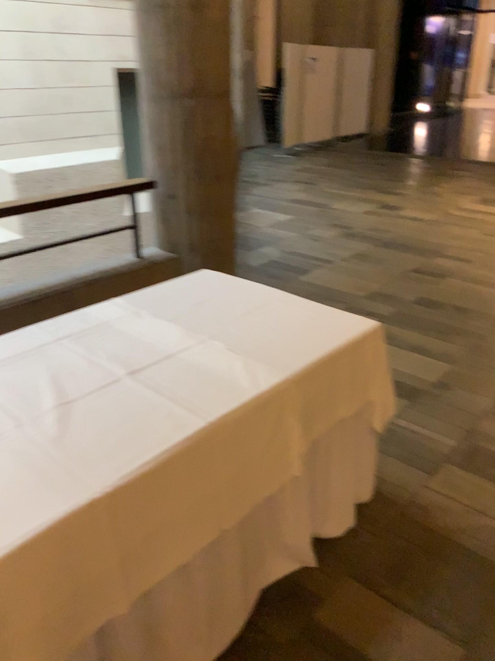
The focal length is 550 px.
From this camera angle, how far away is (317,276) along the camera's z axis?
4.35 metres

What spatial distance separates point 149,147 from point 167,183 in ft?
0.73

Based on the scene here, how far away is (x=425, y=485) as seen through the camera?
7.13ft

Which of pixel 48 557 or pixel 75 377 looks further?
pixel 75 377

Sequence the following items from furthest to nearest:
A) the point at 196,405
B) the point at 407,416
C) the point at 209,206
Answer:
1. the point at 209,206
2. the point at 407,416
3. the point at 196,405

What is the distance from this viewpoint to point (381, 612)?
5.46 feet

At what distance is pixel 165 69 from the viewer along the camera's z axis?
2920mm

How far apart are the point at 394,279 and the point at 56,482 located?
11.7ft

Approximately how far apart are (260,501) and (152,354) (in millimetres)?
546

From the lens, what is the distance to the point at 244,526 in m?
1.63

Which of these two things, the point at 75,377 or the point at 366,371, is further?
the point at 366,371

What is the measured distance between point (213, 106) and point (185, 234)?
761 millimetres

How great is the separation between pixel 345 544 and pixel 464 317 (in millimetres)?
2138

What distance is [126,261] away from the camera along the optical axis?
329 centimetres

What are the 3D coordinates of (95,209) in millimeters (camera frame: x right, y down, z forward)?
(-871, -657, 3148)

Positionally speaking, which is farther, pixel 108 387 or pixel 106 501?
pixel 108 387

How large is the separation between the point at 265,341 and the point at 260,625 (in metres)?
0.85

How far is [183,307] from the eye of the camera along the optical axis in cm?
194

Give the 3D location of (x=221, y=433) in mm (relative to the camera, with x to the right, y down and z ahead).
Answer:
(-63, 281, 1391)

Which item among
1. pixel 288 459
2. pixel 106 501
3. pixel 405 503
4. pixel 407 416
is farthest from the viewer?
pixel 407 416

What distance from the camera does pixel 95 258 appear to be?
314cm

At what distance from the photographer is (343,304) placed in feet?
12.7

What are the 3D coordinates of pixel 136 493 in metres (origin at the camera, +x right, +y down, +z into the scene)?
(-0.24, 0.37, 1.19)
